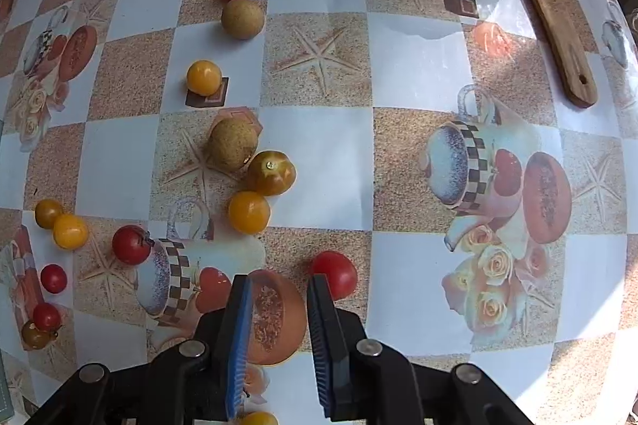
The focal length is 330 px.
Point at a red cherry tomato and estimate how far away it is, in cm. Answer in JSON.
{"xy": [329, 263], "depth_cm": 15.0}
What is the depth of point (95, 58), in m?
0.210
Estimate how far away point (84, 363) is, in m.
0.188
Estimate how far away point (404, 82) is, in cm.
16.9
